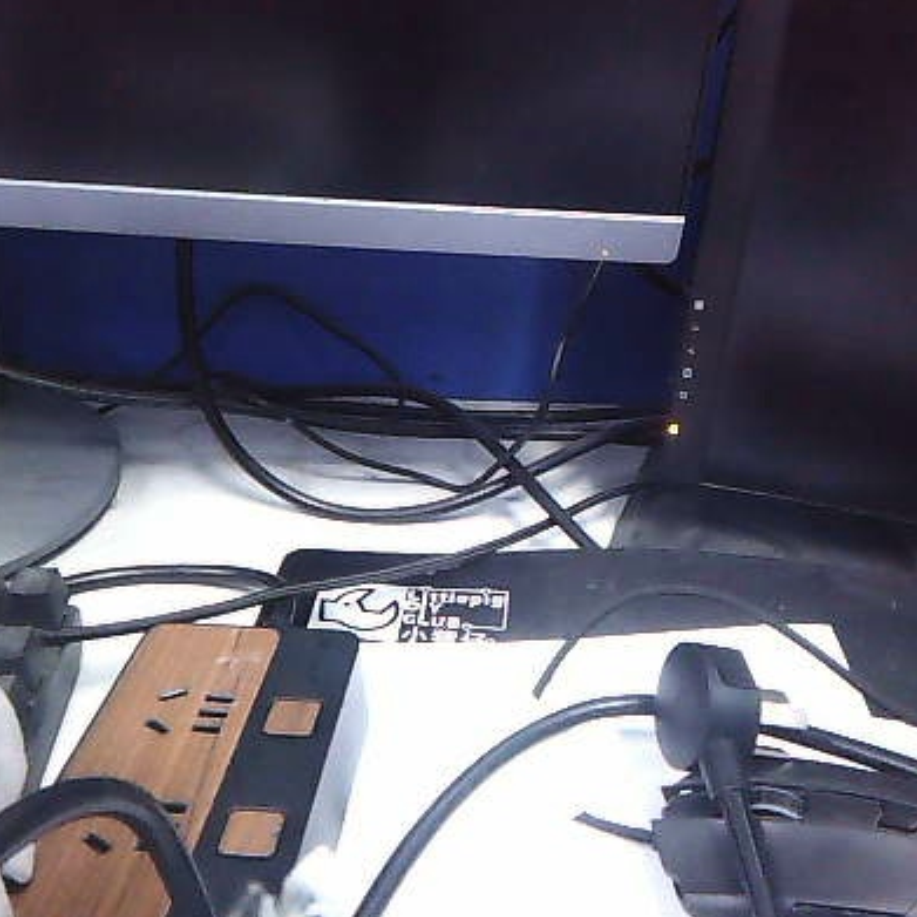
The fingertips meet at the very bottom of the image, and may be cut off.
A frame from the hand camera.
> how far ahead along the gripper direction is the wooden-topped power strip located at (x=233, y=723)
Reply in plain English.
The wooden-topped power strip located at (x=233, y=723) is 15.4 cm ahead.
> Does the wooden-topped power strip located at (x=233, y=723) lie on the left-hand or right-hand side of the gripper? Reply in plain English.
I'm going with left.
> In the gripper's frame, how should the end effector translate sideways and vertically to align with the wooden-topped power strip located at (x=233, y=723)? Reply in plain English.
To center the wooden-topped power strip located at (x=233, y=723) on the tool axis, the gripper moves 3.4 cm to the left and 13.1 cm down.
